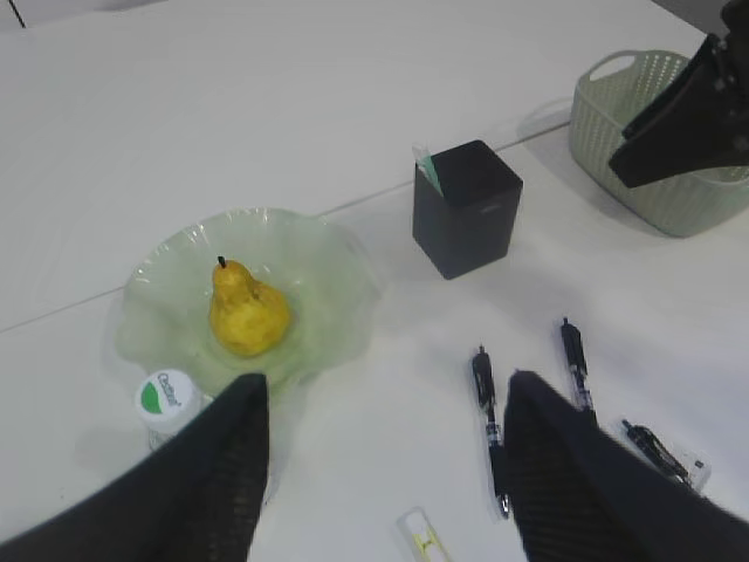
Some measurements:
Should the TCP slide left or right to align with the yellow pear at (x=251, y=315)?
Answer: left
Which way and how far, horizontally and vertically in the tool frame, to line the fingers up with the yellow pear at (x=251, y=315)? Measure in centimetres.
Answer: 10.9 left, then 14.4 down
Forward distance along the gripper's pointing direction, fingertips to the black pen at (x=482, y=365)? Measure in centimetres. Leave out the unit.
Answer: 33.9
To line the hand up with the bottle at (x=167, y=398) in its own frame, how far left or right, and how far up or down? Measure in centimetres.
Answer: 11.5 left, then 10.7 down
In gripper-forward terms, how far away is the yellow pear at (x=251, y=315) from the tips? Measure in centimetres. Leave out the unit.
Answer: 33.5
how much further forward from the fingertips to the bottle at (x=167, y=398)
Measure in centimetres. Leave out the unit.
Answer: 16.2
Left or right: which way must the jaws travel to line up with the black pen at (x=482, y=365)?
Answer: right
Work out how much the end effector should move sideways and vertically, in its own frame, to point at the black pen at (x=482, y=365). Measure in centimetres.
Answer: 9.0 right, then 19.4 down
